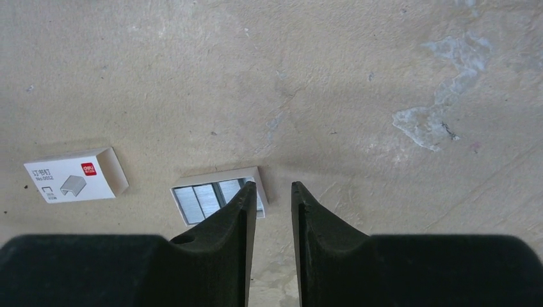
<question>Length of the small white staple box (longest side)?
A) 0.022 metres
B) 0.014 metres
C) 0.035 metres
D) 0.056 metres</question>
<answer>D)</answer>
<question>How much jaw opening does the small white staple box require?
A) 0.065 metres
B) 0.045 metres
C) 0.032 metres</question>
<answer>C)</answer>
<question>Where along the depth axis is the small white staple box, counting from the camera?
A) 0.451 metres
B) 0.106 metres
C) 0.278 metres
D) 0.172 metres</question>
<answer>D)</answer>
